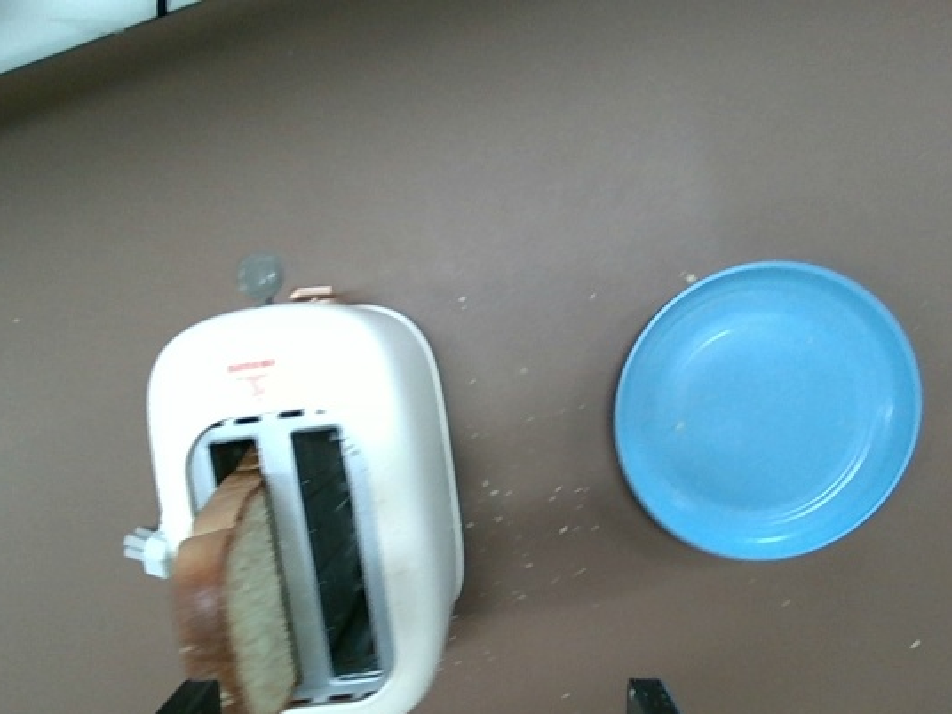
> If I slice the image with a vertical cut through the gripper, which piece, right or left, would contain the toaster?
left
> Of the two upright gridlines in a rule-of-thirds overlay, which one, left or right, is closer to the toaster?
left
